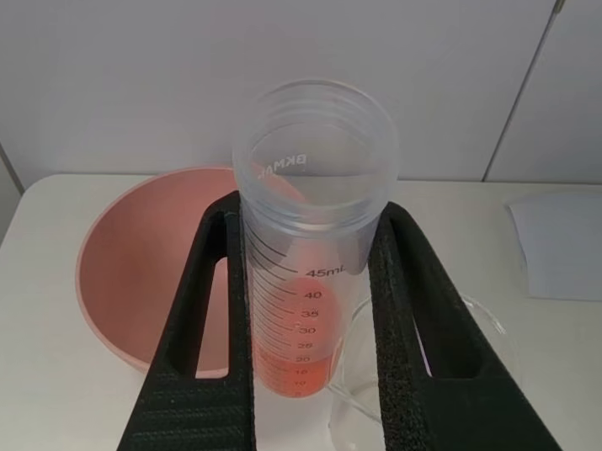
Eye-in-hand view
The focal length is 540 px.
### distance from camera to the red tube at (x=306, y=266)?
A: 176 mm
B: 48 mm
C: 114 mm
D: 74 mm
C

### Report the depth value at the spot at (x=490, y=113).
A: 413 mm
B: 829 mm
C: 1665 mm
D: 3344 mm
A

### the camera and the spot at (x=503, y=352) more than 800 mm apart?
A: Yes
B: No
B

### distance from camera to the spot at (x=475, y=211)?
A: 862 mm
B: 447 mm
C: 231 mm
B

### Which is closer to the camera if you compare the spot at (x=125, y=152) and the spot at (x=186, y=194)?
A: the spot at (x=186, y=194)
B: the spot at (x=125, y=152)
A

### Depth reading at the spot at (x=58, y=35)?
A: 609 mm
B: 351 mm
B

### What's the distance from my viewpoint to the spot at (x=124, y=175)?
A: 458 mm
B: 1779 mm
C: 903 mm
A

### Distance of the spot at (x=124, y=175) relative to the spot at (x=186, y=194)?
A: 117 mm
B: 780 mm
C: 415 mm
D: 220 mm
A

